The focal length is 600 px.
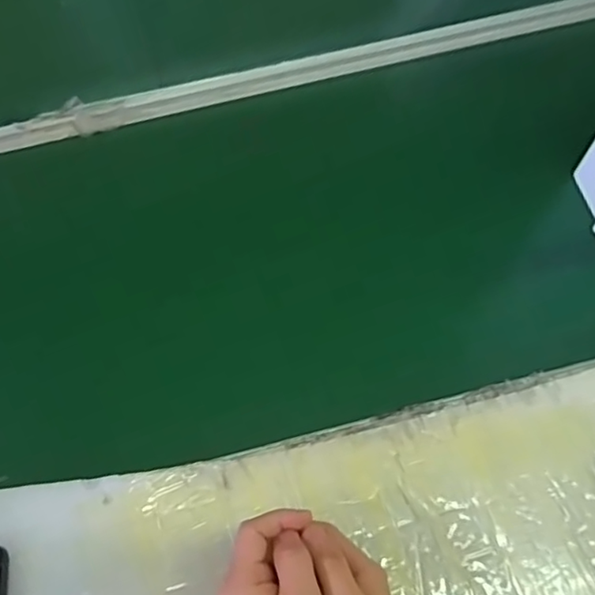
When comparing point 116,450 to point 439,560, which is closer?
point 439,560

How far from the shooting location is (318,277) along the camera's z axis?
2.678 ft

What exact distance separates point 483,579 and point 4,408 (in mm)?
579

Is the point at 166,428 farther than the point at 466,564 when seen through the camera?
Yes

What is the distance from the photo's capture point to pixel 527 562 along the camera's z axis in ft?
1.466

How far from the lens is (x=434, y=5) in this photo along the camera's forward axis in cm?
102.2

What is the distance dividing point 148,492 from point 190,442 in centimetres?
36.3

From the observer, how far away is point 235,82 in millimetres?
734

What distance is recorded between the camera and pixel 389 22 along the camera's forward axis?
3.550ft

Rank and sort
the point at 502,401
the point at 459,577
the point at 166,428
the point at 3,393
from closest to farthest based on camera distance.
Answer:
1. the point at 459,577
2. the point at 502,401
3. the point at 3,393
4. the point at 166,428

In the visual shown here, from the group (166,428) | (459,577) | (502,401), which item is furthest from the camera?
(166,428)

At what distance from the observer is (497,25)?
0.753 m

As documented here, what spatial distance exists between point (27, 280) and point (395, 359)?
0.490 m

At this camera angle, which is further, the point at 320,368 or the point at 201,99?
the point at 320,368

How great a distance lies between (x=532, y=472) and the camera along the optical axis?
48.3 cm

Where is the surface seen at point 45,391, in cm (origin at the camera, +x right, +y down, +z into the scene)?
(-33.1, 12.3, 74.4)

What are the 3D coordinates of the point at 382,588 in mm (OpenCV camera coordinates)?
(54, 186, 373)

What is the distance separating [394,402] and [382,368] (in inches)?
1.85

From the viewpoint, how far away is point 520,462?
19.17 inches

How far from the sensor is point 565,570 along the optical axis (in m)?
0.446

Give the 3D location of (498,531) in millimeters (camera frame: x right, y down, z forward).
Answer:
(150, 178, 457)

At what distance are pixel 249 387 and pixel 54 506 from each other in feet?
1.364

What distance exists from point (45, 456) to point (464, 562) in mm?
531
